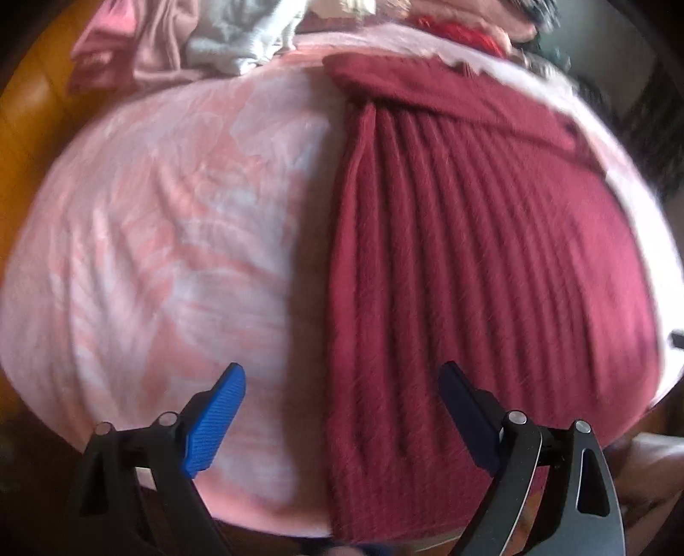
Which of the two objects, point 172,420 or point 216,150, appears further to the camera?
point 216,150

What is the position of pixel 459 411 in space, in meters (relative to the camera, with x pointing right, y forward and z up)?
(0.045, 0.084, -0.046)

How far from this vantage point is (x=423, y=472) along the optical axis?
0.378ft

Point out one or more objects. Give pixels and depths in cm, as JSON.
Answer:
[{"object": "sweater", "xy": [470, 257], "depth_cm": 17.3}, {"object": "pink blanket", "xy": [171, 235], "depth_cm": 18.0}]

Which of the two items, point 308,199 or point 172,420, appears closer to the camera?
point 172,420

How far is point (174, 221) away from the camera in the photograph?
0.185 m

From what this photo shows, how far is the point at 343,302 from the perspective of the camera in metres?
0.153

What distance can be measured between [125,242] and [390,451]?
10.47 inches

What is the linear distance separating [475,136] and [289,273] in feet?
0.818

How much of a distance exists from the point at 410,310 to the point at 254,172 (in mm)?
171

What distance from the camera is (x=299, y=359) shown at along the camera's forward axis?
0.497 feet

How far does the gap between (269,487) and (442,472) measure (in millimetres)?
102

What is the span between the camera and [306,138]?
0.219m

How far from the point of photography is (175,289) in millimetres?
165

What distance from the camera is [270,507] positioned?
115 mm

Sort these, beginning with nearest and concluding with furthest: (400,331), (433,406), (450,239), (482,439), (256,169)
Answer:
1. (482,439)
2. (433,406)
3. (400,331)
4. (450,239)
5. (256,169)

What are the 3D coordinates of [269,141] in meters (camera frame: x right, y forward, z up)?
(-0.069, 0.217, 0.144)

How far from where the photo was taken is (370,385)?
5.52 inches
